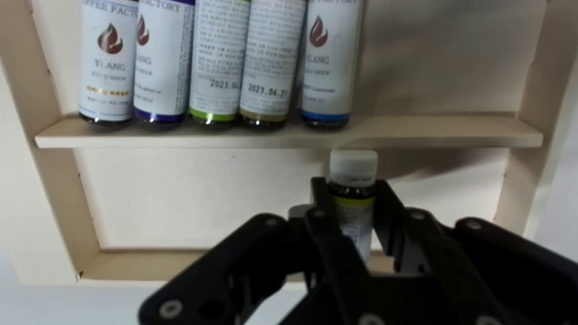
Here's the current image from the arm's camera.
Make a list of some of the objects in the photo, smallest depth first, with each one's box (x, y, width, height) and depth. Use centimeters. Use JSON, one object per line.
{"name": "white labeled bottle", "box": [302, 0, 62, 130], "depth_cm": 13.8}
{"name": "white labeled bottle", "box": [239, 0, 67, 130], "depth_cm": 14.0}
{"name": "white labeled bottle", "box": [189, 0, 62, 129], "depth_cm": 14.1}
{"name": "white labeled bottle", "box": [79, 0, 59, 126], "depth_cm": 14.3}
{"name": "white labeled bottle", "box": [134, 0, 61, 126], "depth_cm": 14.4}
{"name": "white labeled bottle", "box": [328, 150, 50, 113], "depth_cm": 15.4}
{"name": "wooden shelf", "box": [36, 116, 507, 33], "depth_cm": 15.9}
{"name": "wooden shelf", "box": [77, 251, 317, 36], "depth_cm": 20.2}

